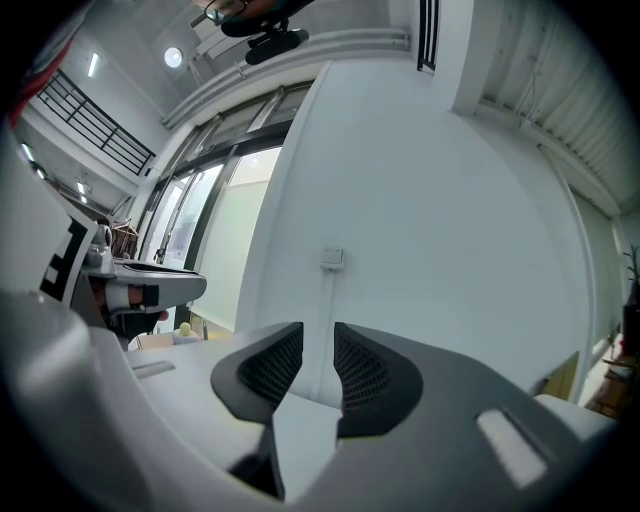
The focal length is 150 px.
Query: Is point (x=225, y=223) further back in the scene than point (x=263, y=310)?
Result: Yep
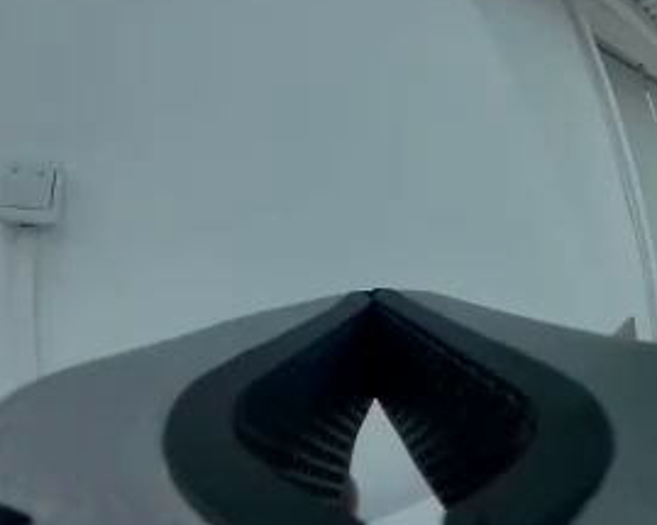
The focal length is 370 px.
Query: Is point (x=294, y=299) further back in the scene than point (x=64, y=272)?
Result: Yep
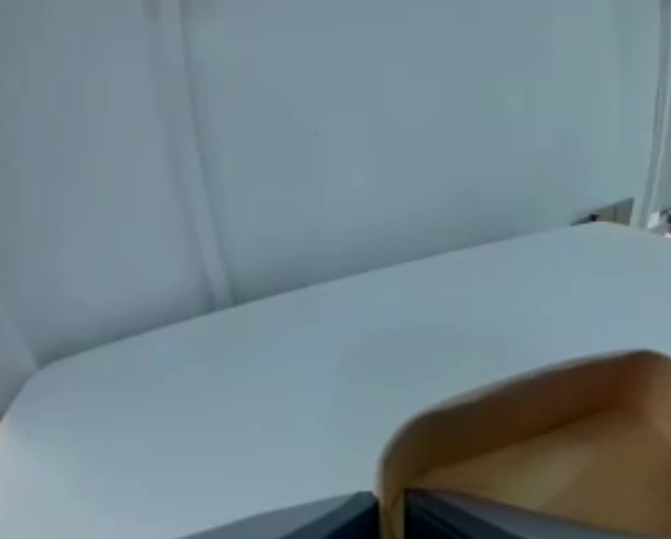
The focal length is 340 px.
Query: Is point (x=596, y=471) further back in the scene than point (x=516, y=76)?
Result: Nope
